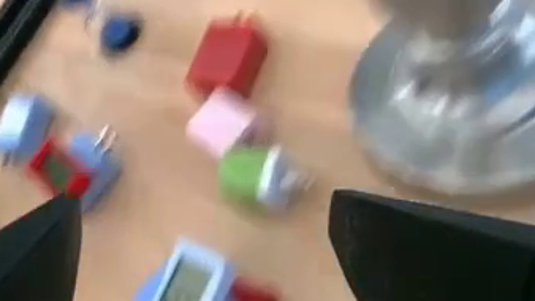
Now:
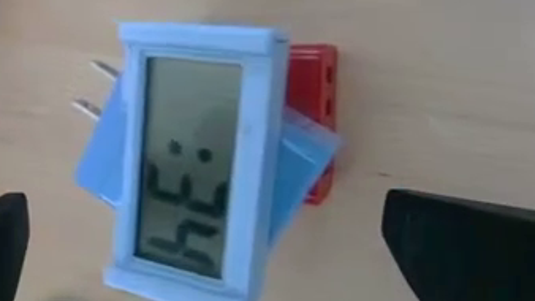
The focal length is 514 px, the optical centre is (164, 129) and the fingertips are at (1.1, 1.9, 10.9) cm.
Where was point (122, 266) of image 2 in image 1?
out of view
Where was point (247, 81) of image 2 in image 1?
[212, 277]
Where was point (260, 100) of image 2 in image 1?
[213, 287]
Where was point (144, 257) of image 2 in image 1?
out of view
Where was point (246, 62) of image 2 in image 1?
[215, 270]
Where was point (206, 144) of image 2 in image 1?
[189, 298]
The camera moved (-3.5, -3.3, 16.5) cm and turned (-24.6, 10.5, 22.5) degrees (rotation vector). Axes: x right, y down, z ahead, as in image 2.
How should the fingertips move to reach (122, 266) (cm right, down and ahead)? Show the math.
Match in image 1: out of view, so can't triangulate
Estimated depth ≈ 12.0 cm
Right of the camera = (x − centre x) × depth / focal length = (122 − 164) × 12.0 / 514 = -1.0 cm
Down from the camera = (y − centre y) × depth / focal length = (266 − 129) × 12.0 / 514 = 3.2 cm
Offset = (right, down, depth) − fingertips = (-1.0, 3.2, 12.0) − (1.1, 1.9, 10.9) = (-2.1, 1.3, 1.1) cm
Would closing now pinch that exact spot? maybe
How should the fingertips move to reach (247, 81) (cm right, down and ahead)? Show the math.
Match in image 1: (212, 277)
Lens distortion: small
With the camera's turn undone = (212, 277) rotated by (24.6, -10.5, -22.5) degrees = (127, 46)
Disparity in x = 127 − 247 = -120 px
Pixels from centre = 127 − 164 = -37 px
Depth = (focal length × move right − pixels from centre × move ahead) / disparity = (514 × (-3.5) − (-37) × 16.5) / (-120) = (-1799 − (-610.5)) / (-120) = -1188.5 / (-120) = 9.9 cm
Right of the camera = (x − centre x) × depth / focal length = (247 − 164) × 9.9 / 514 = 1.6 cm
Down from the camera = (y − centre y) × depth / focal length = (81 − 129) × 9.9 / 514 = -0.9 cm
Offset = (right, down, depth) − fingertips = (1.6, -0.9, 9.9) − (1.1, 1.9, 10.9) = (0.5, -2.8, -1.0) cm
Would closing now pinch that exact spot? no
